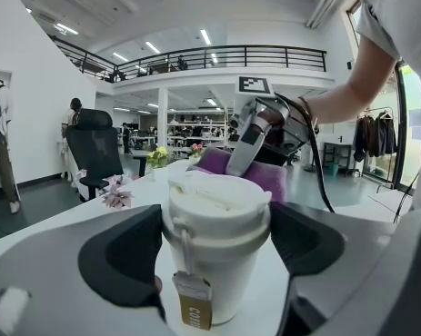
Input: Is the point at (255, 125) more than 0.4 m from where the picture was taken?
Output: No
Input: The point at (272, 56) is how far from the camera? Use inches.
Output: 122.6
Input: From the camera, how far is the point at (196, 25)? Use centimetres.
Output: 390.4
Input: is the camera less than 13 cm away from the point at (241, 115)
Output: No
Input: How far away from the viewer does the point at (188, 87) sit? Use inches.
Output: 154.0
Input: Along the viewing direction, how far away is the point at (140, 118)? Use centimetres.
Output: 737.8
